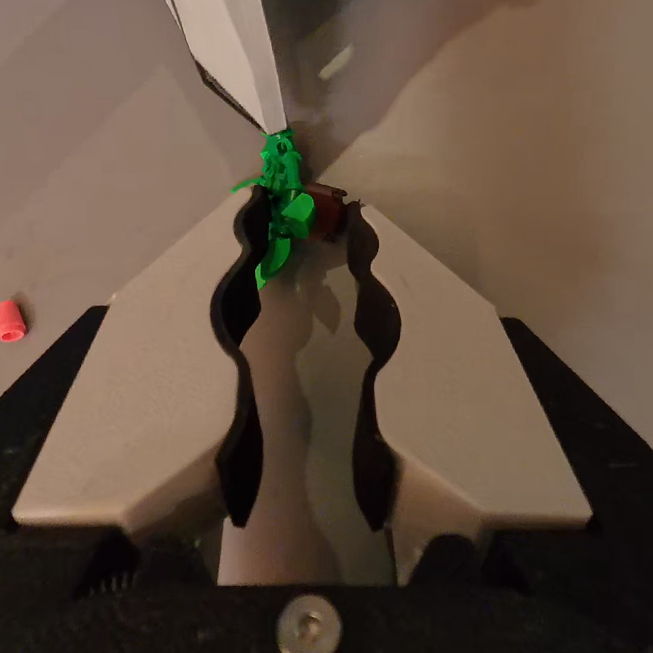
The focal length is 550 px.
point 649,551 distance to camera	65 mm
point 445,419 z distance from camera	78 mm
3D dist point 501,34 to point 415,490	149 mm
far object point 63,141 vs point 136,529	point 63,141
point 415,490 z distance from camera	72 mm
